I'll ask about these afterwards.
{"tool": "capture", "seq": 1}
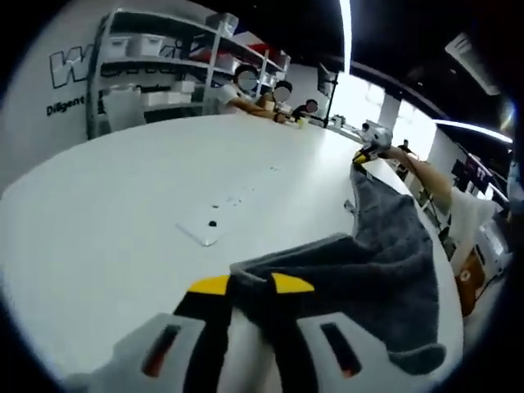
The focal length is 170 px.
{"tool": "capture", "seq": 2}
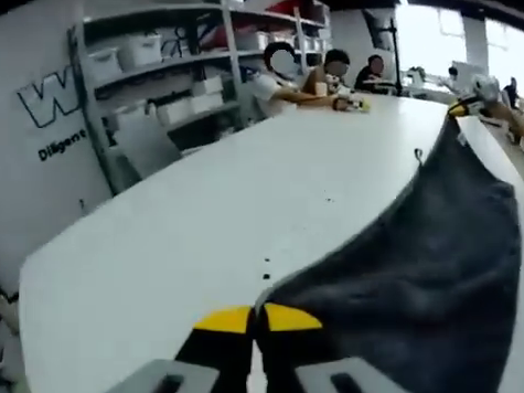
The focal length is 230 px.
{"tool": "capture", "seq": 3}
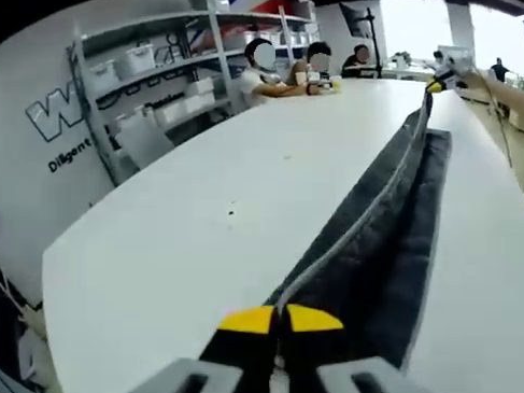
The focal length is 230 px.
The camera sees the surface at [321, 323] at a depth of 9 centimetres.
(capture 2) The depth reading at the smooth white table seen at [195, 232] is 45 centimetres.
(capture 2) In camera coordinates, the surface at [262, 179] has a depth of 60 centimetres.
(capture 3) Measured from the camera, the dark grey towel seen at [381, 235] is 26 centimetres away.
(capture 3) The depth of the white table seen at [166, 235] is 43 centimetres.
